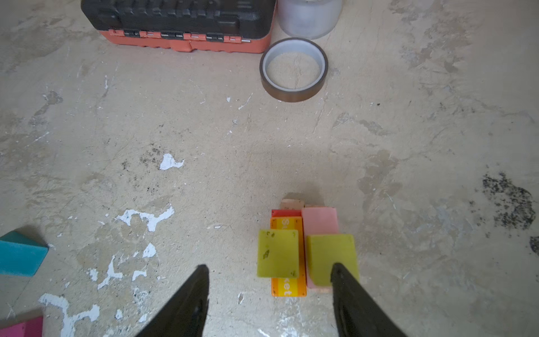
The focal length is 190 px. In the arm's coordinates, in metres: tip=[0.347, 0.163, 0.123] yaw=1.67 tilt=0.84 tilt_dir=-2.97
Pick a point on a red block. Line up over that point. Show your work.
Red block: at (284, 212)
Where the gripper would land: (271, 267)
Gap right in the picture ~ 0.010 m
Gap up in the picture ~ 0.041 m
Picture right, in the arm's axes = (cos(yaw), sin(yaw)) = (cos(1.67), sin(1.67)) = (-0.099, 0.995)
Picture up, in the arm's axes = (-sin(yaw), cos(yaw)) = (-0.995, -0.099)
Move = gap right * picture right + gap up * picture up = 0.010 * (-0.099, 0.995) + 0.041 * (-0.995, -0.099) = (-0.042, 0.006) m
New position = tip + move = (0.347, 0.163) + (-0.042, 0.006) = (0.305, 0.169) m
Length of the move = sqrt((-0.042)**2 + 0.006**2) = 0.042 m
Lined up already (within 0.02 m)? 0.042 >= 0.02, so no
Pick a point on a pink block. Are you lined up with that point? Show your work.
Pink block: at (319, 222)
Where the gripper would land: (271, 267)
Gap right in the picture ~ 0.040 m
Gap up in the picture ~ 0.030 m
Picture right, in the arm's axes = (cos(yaw), sin(yaw)) = (cos(1.67), sin(1.67)) = (-0.099, 0.995)
Picture up, in the arm's axes = (-sin(yaw), cos(yaw)) = (-0.995, -0.099)
Move = gap right * picture right + gap up * picture up = 0.040 * (-0.099, 0.995) + 0.030 * (-0.995, -0.099) = (-0.034, 0.037) m
New position = tip + move = (0.347, 0.163) + (-0.034, 0.037) = (0.313, 0.200) m
Length of the move = sqrt((-0.034)**2 + 0.037**2) = 0.050 m
Lined up (within 0.02 m)? 0.050 >= 0.02, so no
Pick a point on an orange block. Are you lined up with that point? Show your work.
Orange block: at (287, 287)
Where the gripper would land: (271, 267)
Gap right in the picture ~ 0.010 m
Gap up in the picture ~ -0.016 m
Picture right, in the arm's axes = (cos(yaw), sin(yaw)) = (cos(1.67), sin(1.67)) = (-0.099, 0.995)
Picture up, in the arm's axes = (-sin(yaw), cos(yaw)) = (-0.995, -0.099)
Move = gap right * picture right + gap up * picture up = 0.010 * (-0.099, 0.995) + (-0.016) * (-0.995, -0.099) = (0.015, 0.012) m
New position = tip + move = (0.347, 0.163) + (0.015, 0.012) = (0.362, 0.175) m
Length of the move = sqrt(0.015**2 + 0.012**2) = 0.019 m
Lined up (within 0.02 m)? 0.019 < 0.02, so yes
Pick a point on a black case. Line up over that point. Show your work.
Black case: at (177, 17)
Where the gripper would land: (271, 267)
Gap right in the picture ~ -0.119 m
Gap up in the picture ~ 0.270 m
Picture right, in the arm's axes = (cos(yaw), sin(yaw)) = (cos(1.67), sin(1.67)) = (-0.099, 0.995)
Picture up, in the arm's axes = (-sin(yaw), cos(yaw)) = (-0.995, -0.099)
Move = gap right * picture right + gap up * picture up = -0.119 * (-0.099, 0.995) + 0.270 * (-0.995, -0.099) = (-0.257, -0.145) m
New position = tip + move = (0.347, 0.163) + (-0.257, -0.145) = (0.090, 0.018) m
Length of the move = sqrt((-0.257)**2 + (-0.145)**2) = 0.295 m
Lined up already (within 0.02 m)? 0.295 >= 0.02, so no
